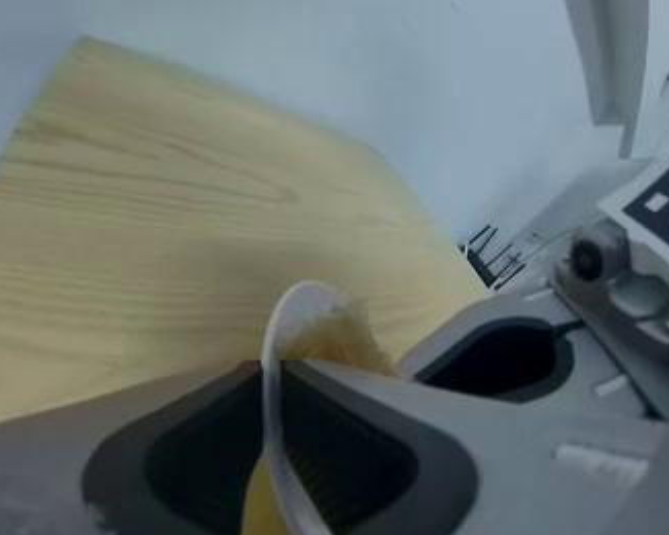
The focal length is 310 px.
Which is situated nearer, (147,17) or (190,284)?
(190,284)

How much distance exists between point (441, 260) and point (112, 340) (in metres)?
0.40

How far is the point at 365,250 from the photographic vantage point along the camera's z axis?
328 mm

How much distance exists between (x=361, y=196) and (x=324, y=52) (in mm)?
236

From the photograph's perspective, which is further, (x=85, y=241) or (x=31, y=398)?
(x=85, y=241)

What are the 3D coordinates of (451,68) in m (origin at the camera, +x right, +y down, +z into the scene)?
(0.251, -0.376, 0.538)

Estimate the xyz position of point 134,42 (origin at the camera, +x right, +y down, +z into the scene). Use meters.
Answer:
(-0.242, -0.280, 0.268)

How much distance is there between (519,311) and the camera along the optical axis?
0.15 m

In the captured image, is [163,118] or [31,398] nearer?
[31,398]

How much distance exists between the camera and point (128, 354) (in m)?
0.13

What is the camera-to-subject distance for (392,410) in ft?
0.25

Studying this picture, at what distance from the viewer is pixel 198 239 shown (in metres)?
0.20

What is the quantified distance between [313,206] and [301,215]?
0.089 feet

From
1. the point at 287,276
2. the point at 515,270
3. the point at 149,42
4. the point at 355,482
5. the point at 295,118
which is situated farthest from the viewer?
the point at 515,270

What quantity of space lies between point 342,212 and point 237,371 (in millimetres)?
268

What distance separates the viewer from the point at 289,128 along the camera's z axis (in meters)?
0.41

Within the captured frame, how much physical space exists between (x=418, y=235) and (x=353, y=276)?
0.19 m

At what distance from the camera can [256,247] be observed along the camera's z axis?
0.23 meters

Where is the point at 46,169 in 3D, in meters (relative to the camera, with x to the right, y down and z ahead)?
(-0.185, -0.057, 0.139)

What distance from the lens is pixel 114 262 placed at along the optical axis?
5.86 inches

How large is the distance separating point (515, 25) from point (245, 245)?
2.354 feet

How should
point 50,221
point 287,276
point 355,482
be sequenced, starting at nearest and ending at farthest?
point 355,482 → point 50,221 → point 287,276

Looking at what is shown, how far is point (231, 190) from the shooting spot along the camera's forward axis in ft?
0.82
